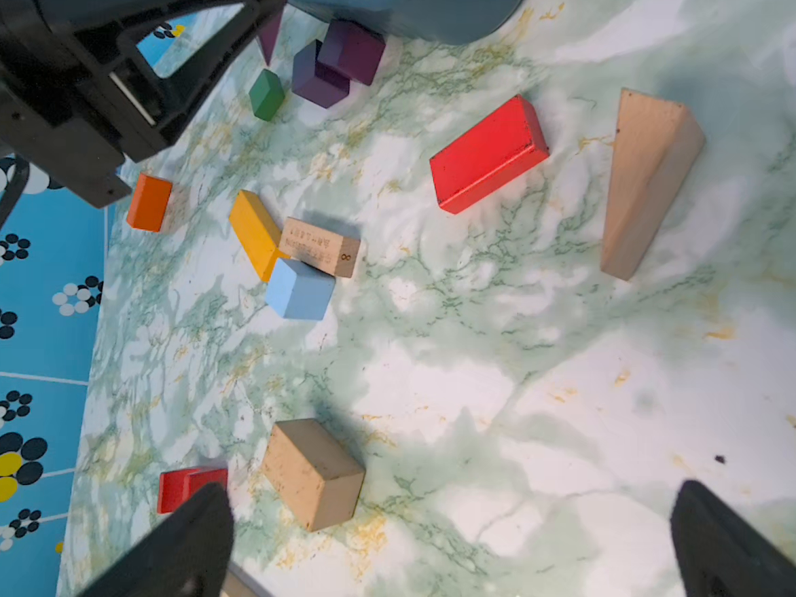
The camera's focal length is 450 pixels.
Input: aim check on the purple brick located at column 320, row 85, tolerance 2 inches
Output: no
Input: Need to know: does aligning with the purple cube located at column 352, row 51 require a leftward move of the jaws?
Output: yes
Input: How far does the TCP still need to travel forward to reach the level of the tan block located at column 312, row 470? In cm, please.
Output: roughly 10.4 centimeters
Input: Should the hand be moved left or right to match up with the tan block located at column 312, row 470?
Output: left
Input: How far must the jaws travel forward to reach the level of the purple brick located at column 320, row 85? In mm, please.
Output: roughly 267 millimeters
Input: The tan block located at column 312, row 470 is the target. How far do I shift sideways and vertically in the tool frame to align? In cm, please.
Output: left 6.9 centimeters / down 11.8 centimeters
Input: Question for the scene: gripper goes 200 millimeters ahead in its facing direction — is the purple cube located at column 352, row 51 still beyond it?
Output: yes
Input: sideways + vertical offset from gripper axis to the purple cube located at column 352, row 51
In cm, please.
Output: left 5.8 centimeters / up 6.3 centimeters
